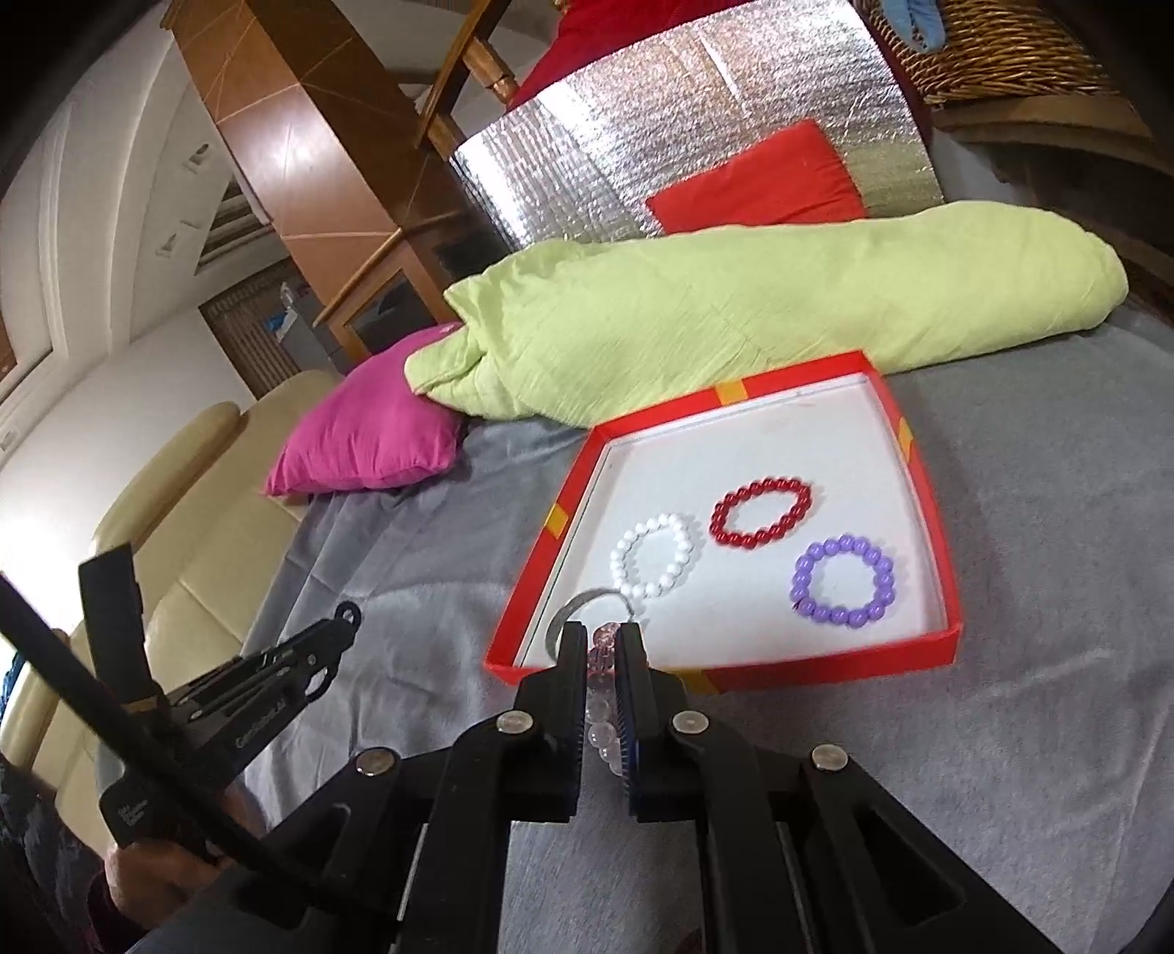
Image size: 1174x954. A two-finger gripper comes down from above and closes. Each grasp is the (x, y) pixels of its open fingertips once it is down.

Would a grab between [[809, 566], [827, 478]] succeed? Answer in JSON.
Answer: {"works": false, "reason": "slips"}

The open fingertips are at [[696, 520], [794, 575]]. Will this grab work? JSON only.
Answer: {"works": false, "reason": "slips"}

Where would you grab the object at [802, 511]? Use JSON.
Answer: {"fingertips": [[755, 475], [774, 567]]}

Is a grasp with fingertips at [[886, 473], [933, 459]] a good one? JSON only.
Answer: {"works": true}

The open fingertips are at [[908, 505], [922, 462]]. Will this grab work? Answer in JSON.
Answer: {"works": false, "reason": "finger_hits_object"}

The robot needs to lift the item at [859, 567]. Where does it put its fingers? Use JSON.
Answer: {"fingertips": [[888, 468], [930, 459]]}

